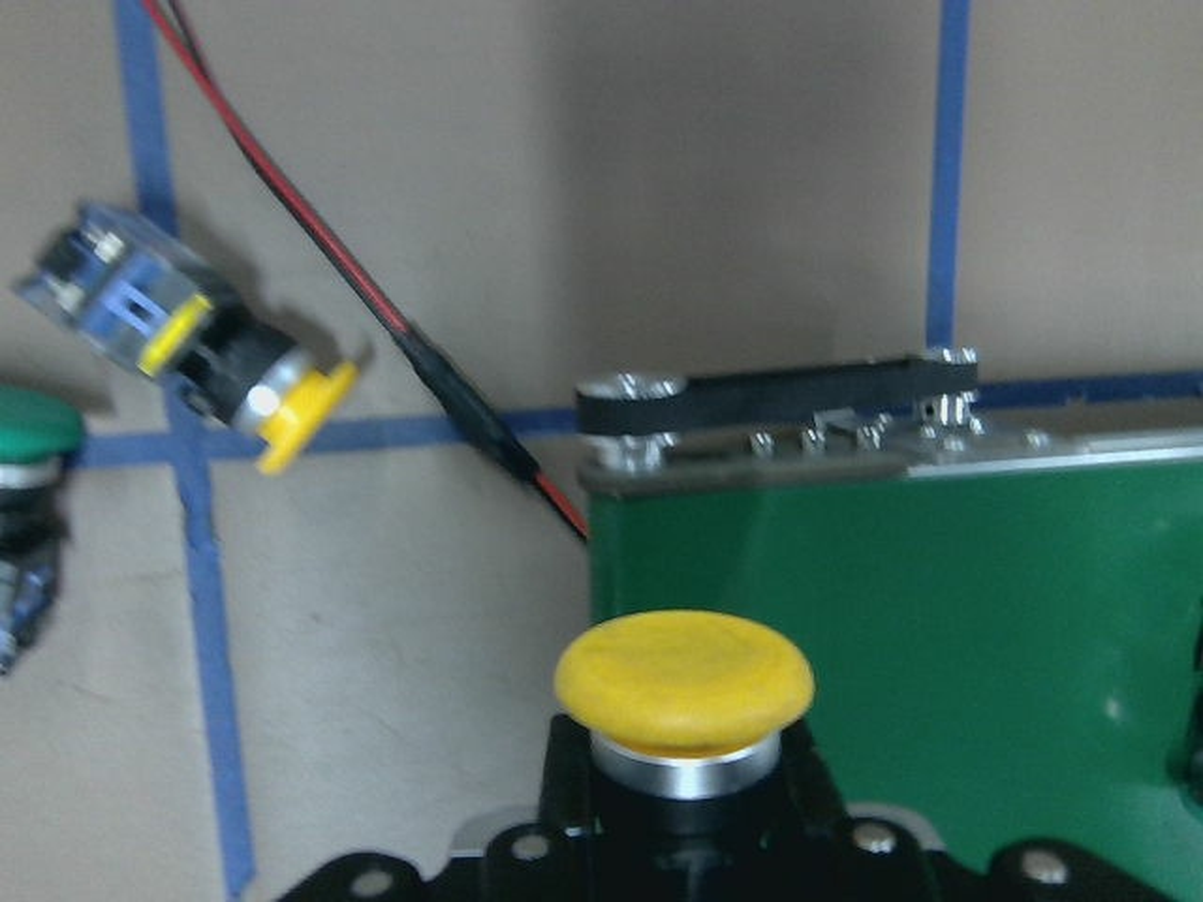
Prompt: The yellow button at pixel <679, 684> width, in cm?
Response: around 3.8 centimeters

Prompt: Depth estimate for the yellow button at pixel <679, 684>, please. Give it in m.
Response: around 0.121 meters

